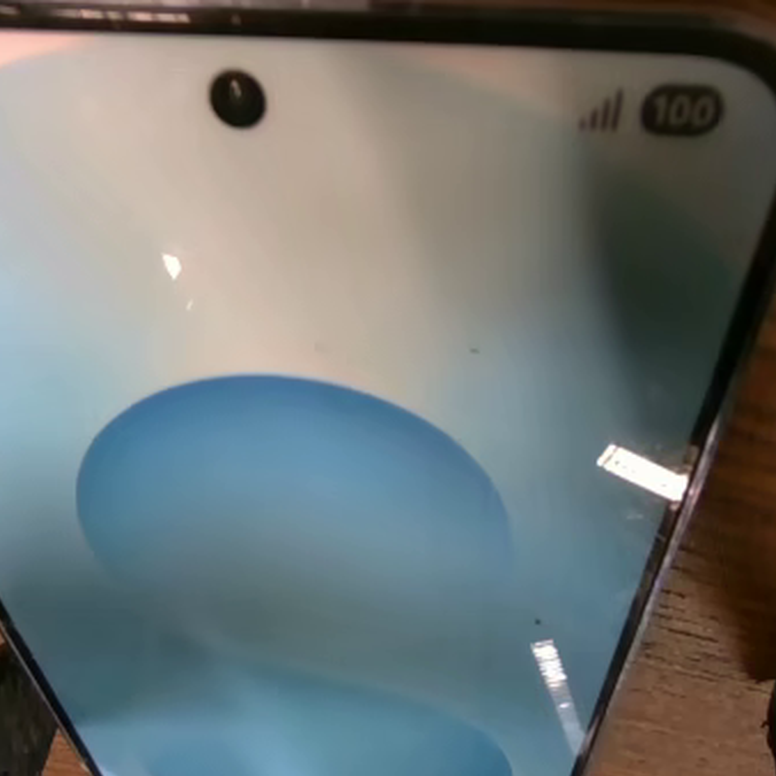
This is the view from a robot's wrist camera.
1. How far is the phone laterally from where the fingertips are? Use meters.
0.01 left
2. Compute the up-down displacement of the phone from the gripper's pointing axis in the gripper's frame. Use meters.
0.06 up
